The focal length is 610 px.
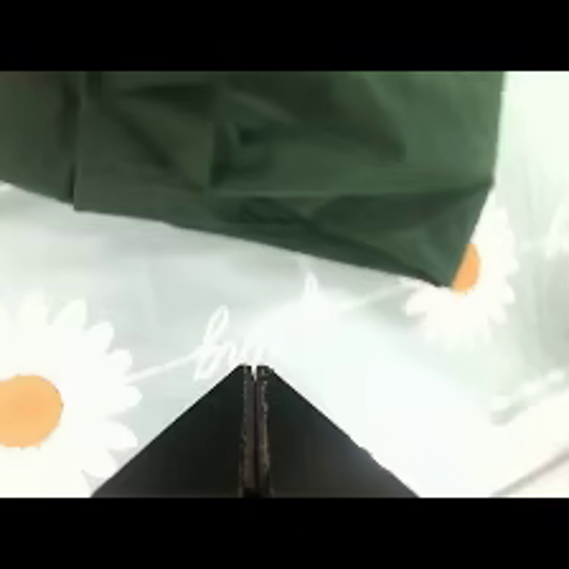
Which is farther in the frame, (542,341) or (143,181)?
(542,341)

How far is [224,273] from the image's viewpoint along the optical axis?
352 mm

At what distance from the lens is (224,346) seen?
0.355 metres

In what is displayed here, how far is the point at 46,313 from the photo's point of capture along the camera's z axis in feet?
1.012

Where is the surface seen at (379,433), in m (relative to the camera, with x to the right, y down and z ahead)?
(0.077, 0.093, 0.411)

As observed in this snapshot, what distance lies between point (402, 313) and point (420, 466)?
4.30 inches

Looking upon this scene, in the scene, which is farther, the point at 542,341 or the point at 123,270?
the point at 542,341

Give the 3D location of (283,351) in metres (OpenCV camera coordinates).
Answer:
(0.011, 0.035, 0.373)

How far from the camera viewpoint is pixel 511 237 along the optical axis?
1.508 ft

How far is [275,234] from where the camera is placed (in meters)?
0.365

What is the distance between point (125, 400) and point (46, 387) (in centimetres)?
4.2

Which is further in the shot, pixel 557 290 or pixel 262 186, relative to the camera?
pixel 557 290

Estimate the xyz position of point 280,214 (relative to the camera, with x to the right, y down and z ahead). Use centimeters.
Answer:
(0.9, -4.8, 36.4)

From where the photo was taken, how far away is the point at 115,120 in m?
0.317

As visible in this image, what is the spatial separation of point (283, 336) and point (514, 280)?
0.203 m

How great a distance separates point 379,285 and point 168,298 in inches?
5.72

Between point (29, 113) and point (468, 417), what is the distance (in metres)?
0.353

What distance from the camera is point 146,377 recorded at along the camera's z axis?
0.335m

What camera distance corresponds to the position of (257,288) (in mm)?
362

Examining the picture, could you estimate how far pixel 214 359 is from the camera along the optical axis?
0.353 m

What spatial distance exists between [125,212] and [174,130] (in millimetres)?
52
